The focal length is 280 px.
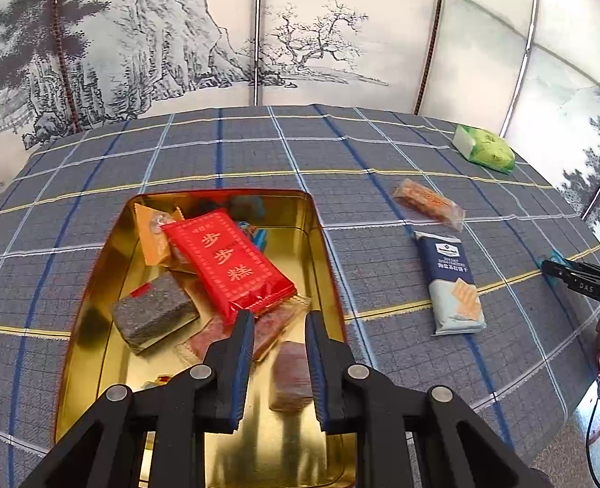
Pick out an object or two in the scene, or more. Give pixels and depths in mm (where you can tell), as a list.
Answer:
- clear orange-printed packet (428, 202)
- gold tin (94, 284): 164 mm
- navy cracker pack (448, 286): 238 mm
- grey speckled block (155, 314): 177 mm
- red packet (232, 266): 202 mm
- orange sachet (151, 238): 211 mm

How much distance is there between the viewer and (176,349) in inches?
6.82

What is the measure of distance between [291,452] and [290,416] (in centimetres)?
2.7

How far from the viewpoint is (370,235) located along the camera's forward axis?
29.8 centimetres

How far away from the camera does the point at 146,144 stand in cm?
40.7

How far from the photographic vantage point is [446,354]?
0.675ft

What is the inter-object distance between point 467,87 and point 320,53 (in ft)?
1.73

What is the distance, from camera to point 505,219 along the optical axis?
1.200ft

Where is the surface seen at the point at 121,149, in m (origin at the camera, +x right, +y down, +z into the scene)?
(-0.309, -0.168, 0.398)

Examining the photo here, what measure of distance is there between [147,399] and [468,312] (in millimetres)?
254

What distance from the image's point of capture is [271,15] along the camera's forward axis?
509 millimetres

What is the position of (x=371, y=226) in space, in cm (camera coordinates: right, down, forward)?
(8.1, -2.0, 30.9)

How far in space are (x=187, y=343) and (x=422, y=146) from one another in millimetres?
535

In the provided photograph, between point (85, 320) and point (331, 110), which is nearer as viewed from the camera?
point (85, 320)

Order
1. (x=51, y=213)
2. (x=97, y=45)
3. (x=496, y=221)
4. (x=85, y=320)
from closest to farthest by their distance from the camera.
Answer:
1. (x=85, y=320)
2. (x=51, y=213)
3. (x=496, y=221)
4. (x=97, y=45)

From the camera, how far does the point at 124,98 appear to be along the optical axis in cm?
53.2

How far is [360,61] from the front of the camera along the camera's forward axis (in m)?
0.64

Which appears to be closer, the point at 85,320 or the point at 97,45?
the point at 85,320
